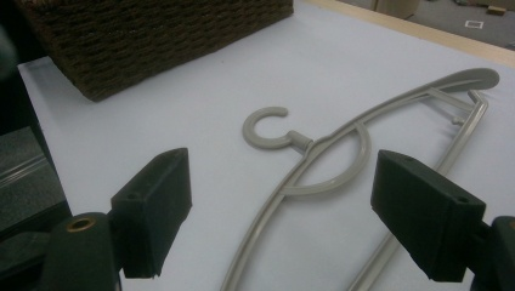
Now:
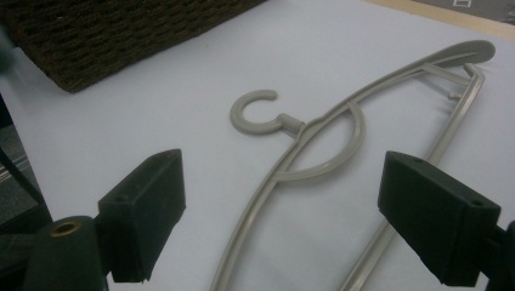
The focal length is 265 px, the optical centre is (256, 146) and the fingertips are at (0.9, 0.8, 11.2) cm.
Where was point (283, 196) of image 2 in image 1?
[291, 210]
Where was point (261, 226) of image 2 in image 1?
[269, 236]
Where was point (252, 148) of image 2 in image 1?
[262, 162]
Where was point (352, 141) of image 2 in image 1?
[358, 159]
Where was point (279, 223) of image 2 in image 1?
[286, 235]
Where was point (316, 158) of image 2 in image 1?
[323, 174]
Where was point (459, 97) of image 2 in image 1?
[463, 122]
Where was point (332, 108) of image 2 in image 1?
[339, 127]
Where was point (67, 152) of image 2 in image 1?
[88, 156]
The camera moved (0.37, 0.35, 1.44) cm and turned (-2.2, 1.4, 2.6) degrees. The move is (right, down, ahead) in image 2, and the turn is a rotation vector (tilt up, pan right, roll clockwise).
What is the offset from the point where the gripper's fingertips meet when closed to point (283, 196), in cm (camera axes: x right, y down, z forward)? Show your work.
Match in image 1: (291, 210)
Lens distortion: small
Corrected for the turn = (291, 210) rotated by (2.2, -1.4, -2.6) degrees = (287, 198)
Shift in x = 287 - 283 = 4 px, too small to triangulate
Depth ≈ 20.7 cm
Right of the camera = (x - centre x) * depth / focal length = (283 - 256) * 20.7 / 265 = 2.1 cm
Down from the camera = (y - centre y) * depth / focal length = (196 - 146) * 20.7 / 265 = 3.9 cm
Offset = (right, down, depth) - fingertips = (2.1, 3.9, 20.7) - (0.9, 0.8, 11.2) = (1.2, 3.1, 9.5) cm
Would the fingertips close on that exact spot? no
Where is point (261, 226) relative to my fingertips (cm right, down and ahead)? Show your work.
Match in image 1: (269, 236)
Lens distortion: small
Corrected for the turn = (269, 236) rotated by (2.2, -1.4, -2.6) degrees = (266, 224)
Shift in x = 266 - 261 = 5 px, too small to triangulate
Depth ≈ 19.3 cm
Right of the camera = (x - centre x) * depth / focal length = (261 - 256) * 19.3 / 265 = 0.4 cm
Down from the camera = (y - centre y) * depth / focal length = (226 - 146) * 19.3 / 265 = 5.8 cm
Offset = (right, down, depth) - fingertips = (0.4, 5.8, 19.3) - (0.9, 0.8, 11.2) = (-0.5, 5.0, 8.1) cm
Would the fingertips close on that exact spot? no
